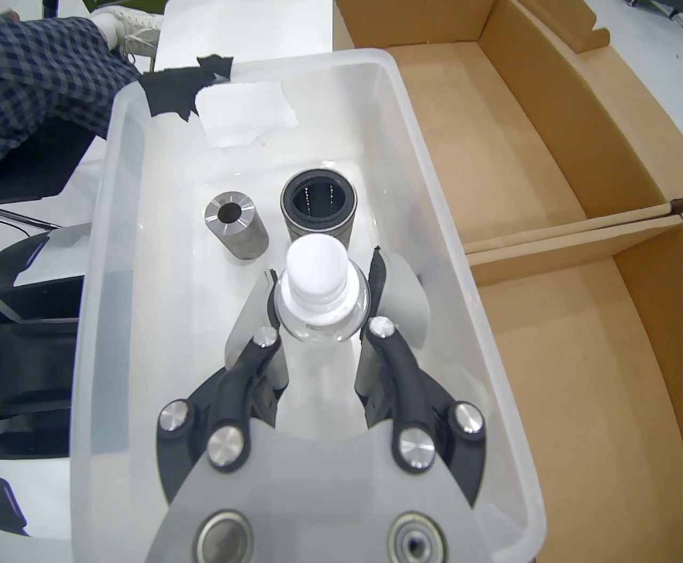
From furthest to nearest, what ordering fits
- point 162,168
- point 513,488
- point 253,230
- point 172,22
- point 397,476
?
point 172,22 → point 162,168 → point 253,230 → point 513,488 → point 397,476

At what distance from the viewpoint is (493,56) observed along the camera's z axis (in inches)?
12.12

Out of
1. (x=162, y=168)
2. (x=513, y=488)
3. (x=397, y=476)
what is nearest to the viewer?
(x=397, y=476)

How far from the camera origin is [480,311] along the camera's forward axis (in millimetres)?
119

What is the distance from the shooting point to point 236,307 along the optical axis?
218 mm

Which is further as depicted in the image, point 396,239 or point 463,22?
point 463,22

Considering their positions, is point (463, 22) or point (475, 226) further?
point (463, 22)

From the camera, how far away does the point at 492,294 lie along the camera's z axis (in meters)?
0.218

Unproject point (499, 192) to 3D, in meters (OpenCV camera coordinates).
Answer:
(0.170, -0.080, 0.251)

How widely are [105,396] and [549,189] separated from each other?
39.2 cm

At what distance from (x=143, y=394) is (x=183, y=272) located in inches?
4.05

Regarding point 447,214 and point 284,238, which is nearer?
point 447,214

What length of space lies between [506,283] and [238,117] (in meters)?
0.268

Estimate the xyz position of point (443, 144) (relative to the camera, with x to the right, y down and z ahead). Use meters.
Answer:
(0.121, -0.137, 0.270)

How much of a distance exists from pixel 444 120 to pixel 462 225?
13.5cm

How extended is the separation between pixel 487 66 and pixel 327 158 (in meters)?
0.263

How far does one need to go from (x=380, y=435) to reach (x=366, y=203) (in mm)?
219

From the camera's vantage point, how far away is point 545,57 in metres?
0.246

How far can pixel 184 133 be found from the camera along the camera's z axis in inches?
8.10

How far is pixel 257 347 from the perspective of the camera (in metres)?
0.085

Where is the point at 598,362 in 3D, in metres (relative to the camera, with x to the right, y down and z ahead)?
(0.230, 0.079, 0.199)

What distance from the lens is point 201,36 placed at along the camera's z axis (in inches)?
13.26

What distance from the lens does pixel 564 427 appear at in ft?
0.606
